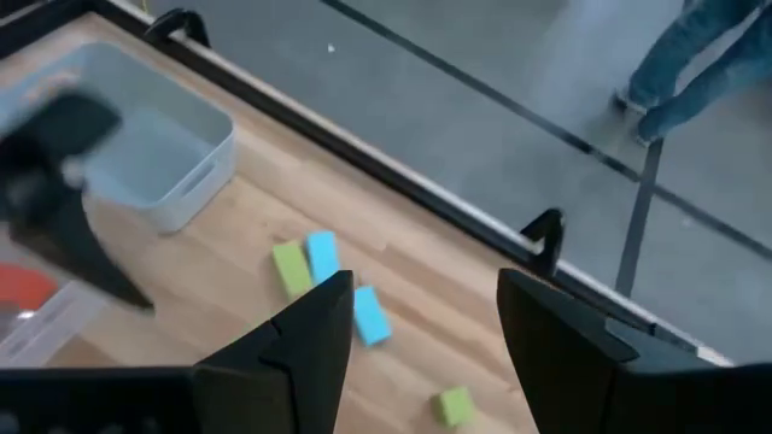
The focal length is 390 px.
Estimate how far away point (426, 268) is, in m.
0.481
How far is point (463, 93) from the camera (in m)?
1.882
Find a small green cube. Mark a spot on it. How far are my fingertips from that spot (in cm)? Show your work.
Where the fingertips would meet: at (431, 284), depth ≈ 10.9 cm
Small green cube: at (454, 399), depth ≈ 39.0 cm
Ahead = object depth − fingertip depth = 39.0 − 10.9 = 28.1 cm
Right of the fingertips ≈ 5.0 cm
Down from the fingertips ≈ 16.3 cm
Total distance = √(ahead² + right² + down²) = √(28.1² + 5.0² + 16.3²) = 32.9 cm
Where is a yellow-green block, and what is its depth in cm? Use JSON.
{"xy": [287, 252], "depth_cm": 43.5}
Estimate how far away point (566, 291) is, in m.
0.504
